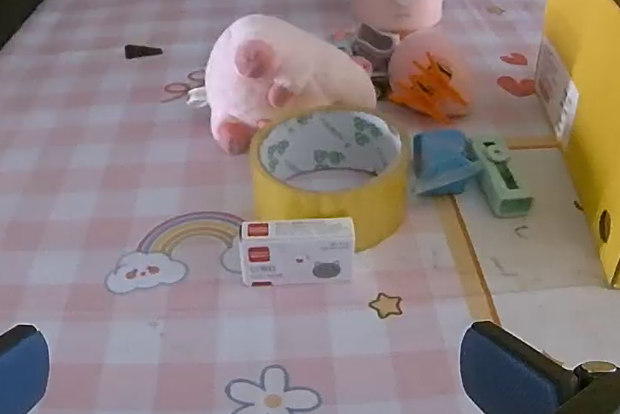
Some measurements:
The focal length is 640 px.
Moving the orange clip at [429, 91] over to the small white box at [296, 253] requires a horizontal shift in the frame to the left.
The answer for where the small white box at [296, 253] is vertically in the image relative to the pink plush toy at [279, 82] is down.
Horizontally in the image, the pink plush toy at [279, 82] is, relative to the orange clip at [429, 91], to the left.
